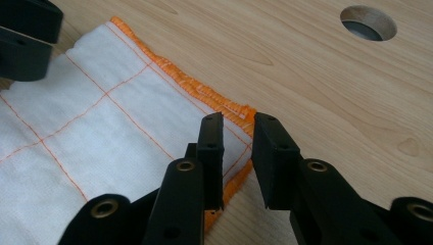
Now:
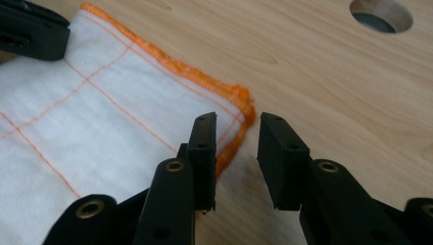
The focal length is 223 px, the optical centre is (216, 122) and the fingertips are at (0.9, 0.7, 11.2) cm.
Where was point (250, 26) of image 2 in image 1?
[249, 30]
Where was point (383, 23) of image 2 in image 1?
[371, 31]
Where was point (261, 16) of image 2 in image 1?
[260, 22]
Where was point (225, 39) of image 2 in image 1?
[226, 42]
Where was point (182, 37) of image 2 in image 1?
[187, 39]
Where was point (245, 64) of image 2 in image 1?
[244, 65]
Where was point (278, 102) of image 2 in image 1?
[273, 100]
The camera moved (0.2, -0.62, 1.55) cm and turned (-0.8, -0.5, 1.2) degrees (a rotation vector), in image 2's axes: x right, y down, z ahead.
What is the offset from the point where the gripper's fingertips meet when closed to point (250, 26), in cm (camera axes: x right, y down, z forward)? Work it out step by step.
In image 1: (249, 30)
Lens distortion: small
Without the rotation = (249, 30) rotated by (0.8, 0.5, -1.2) degrees = (249, 26)
Parallax in x = 249 − 250 = -1 px, too small to triangulate
Depth ≈ 17.4 cm
Right of the camera = (x − centre x) × depth ÷ focal length = (250 − 216) × 17.4 ÷ 223 = 2.7 cm
Down from the camera = (y − centre y) × depth ÷ focal length = (26 − 122) × 17.4 ÷ 223 = -7.5 cm
From the fingertips = (right, down, depth) − fingertips = (2.7, -7.5, 17.4) − (0.9, 0.7, 11.2) = (1.8, -8.2, 6.2) cm
Between the fingers? no
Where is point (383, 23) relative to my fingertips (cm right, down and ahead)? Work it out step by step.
In image 1: (371, 31)
Lens distortion: small
Without the rotation = (371, 31) rotated by (0.8, 0.5, -1.2) degrees = (373, 23)
Parallax in x = 373 − 383 = -10 px
Pixels from centre = 373 − 216 = 157 px
Depth = (focal length × move right − pixels from centre × move ahead) ÷ parallax = (223 × 0.2 − 157 × 1.55) ÷ (-10) = (44.6 − 243.35) ÷ (-10) = -198.75 ÷ (-10) = 19.9 cm
Right of the camera ≈ 15.1 cm
Down from the camera ≈ -8.8 cm
From the fingertips = (right, down, depth) − fingertips = (15.1, -8.8, 19.9) − (0.9, 0.7, 11.2) = (14.2, -9.5, 8.7) cm
Between the fingers? no
